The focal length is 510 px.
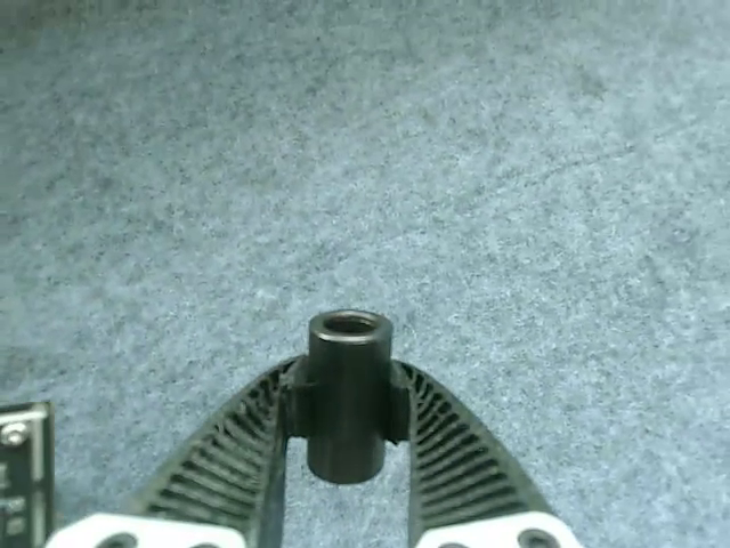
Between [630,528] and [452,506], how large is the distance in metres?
0.135

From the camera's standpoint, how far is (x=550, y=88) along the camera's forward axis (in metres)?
0.261

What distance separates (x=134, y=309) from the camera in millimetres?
229

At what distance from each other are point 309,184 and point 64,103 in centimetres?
15.2

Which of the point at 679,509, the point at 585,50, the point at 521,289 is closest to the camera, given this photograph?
the point at 679,509

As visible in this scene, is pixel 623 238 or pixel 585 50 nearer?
pixel 623 238

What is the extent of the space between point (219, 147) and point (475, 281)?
0.477 ft

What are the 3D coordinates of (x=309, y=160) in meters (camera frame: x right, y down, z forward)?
(-0.034, -0.056, 0.255)

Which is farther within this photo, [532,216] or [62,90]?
[62,90]

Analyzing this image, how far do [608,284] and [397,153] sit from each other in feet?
0.373

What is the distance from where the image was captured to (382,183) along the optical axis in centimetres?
24.6

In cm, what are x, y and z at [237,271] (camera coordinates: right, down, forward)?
(-6.3, -0.1, 23.3)

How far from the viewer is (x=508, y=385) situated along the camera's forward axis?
203 millimetres

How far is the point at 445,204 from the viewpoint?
238mm

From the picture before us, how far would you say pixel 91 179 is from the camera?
26.1 cm

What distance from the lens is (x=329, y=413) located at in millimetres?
114

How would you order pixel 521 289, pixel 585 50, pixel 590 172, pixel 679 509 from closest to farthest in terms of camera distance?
pixel 679 509 < pixel 521 289 < pixel 590 172 < pixel 585 50

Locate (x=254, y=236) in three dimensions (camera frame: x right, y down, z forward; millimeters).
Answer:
(-57, -17, 239)

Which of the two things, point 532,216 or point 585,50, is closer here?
point 532,216

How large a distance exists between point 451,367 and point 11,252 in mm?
214

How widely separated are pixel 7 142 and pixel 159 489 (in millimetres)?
276

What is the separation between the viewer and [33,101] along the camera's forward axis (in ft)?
0.940

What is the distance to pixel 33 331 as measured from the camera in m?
0.229
